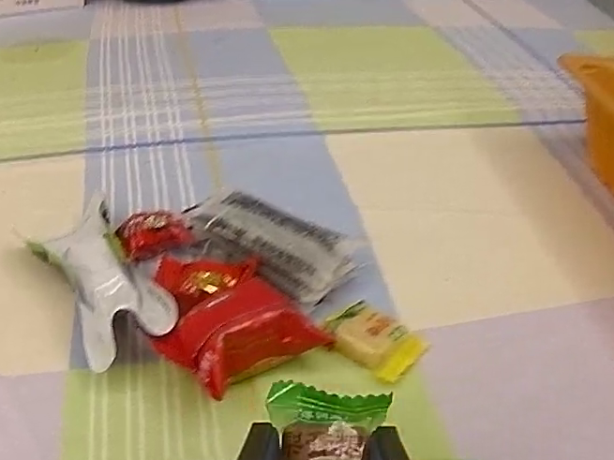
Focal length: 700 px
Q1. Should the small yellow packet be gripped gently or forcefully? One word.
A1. Gently

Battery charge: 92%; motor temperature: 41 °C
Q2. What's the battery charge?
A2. 92%

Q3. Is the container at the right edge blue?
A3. No, it's orange.

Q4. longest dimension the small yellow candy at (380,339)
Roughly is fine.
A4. 4 centimetres

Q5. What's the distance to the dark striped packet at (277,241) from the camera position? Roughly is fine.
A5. 32 centimetres

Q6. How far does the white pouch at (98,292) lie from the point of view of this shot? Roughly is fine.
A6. 29 centimetres

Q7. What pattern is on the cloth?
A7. Pastel checks with stripes

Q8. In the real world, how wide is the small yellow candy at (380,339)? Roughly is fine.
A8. 3 centimetres

